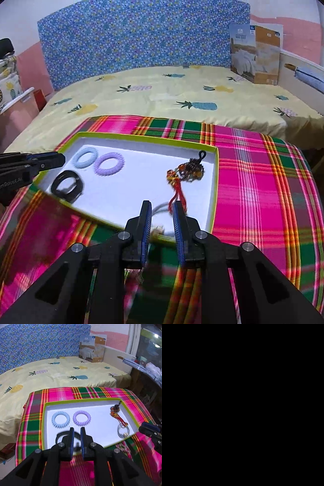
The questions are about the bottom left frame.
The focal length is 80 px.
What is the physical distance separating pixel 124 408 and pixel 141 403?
0.682 ft

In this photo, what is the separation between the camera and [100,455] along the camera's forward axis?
0.195 feet

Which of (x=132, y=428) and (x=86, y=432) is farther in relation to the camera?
(x=132, y=428)

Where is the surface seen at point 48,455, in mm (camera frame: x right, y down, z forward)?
(-34, 53, 62)

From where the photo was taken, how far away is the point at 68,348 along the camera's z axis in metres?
1.101

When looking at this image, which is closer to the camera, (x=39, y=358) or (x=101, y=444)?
(x=101, y=444)

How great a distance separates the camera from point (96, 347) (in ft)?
3.268

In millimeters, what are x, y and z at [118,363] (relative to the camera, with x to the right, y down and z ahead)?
(666, -748, 1089)

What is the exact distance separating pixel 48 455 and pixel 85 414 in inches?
7.04

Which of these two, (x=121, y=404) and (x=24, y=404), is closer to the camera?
(x=121, y=404)

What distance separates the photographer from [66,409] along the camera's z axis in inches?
9.37

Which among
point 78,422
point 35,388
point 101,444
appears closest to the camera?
point 101,444

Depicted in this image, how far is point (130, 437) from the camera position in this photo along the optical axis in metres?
0.194

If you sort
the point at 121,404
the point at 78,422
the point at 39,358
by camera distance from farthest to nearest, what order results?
the point at 39,358 → the point at 121,404 → the point at 78,422

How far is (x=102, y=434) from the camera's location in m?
0.193

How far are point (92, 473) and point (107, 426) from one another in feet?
0.464

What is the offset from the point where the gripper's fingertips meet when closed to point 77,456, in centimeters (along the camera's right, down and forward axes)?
(0.1, 7.3, 1.7)

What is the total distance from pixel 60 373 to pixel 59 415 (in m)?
0.548

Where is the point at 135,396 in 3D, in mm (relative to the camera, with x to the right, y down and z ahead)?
(333, -56, 385)

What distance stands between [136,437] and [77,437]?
0.202 metres

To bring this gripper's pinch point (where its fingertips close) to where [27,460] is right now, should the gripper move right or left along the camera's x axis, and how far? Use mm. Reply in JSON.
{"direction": "left", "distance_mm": 42}

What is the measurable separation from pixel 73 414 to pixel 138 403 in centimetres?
36.8

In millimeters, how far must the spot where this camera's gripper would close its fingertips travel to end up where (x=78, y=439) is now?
60

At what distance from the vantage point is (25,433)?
154 millimetres

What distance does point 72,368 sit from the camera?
2.593 feet

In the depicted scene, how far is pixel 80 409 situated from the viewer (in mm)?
249

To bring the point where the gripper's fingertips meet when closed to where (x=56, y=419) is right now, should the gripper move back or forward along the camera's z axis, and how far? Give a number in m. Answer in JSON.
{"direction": "forward", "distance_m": 0.079}
